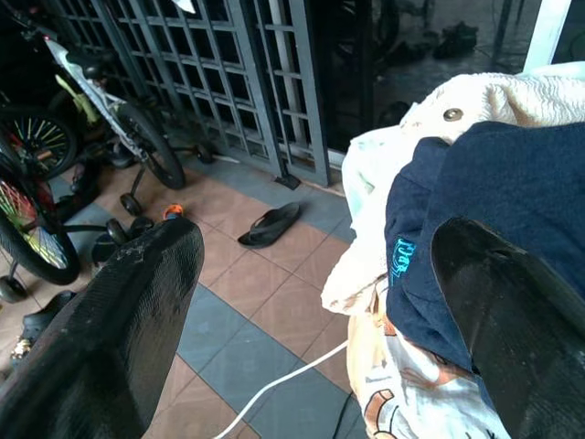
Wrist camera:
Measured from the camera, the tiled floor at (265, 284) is 105.3 cm away.
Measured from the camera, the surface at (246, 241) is 114.1 cm away.
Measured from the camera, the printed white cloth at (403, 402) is 22.0 cm away.
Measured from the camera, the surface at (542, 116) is 27.7 cm away.
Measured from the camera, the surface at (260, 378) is 90.3 cm away.
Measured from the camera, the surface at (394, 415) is 22.2 cm away.
